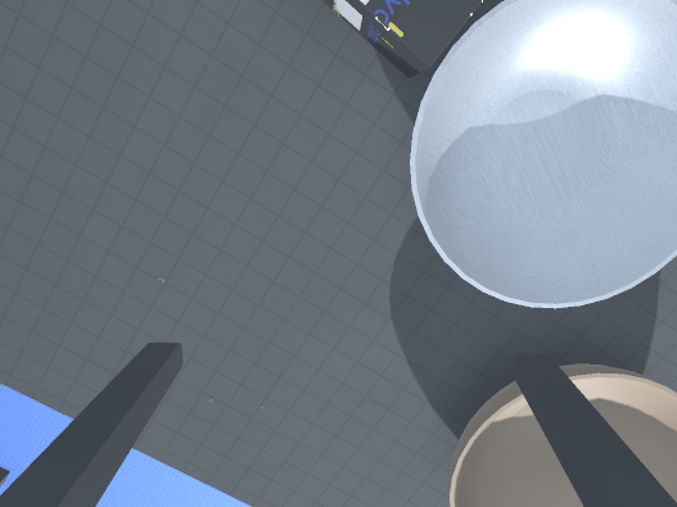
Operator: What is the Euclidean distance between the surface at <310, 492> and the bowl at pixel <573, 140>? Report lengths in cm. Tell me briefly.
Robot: Roughly 33.7 centimeters in a straight line.
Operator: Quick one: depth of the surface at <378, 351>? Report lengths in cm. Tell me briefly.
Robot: Roughly 36.4 centimeters.
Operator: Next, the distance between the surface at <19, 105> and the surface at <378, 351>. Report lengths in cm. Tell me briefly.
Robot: It's about 29.2 centimeters.
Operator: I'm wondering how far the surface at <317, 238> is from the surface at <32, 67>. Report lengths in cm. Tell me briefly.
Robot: Roughly 20.8 centimeters in a straight line.
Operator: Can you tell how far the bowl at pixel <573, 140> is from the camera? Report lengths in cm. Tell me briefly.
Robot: 31.6 centimeters.
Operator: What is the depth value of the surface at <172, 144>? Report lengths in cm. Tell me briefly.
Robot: Its depth is about 32.4 centimeters.
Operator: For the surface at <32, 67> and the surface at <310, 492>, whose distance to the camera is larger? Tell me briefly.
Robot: Probably the surface at <310, 492>.
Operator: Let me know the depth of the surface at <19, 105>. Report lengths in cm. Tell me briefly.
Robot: I'd say 31.8 centimeters.
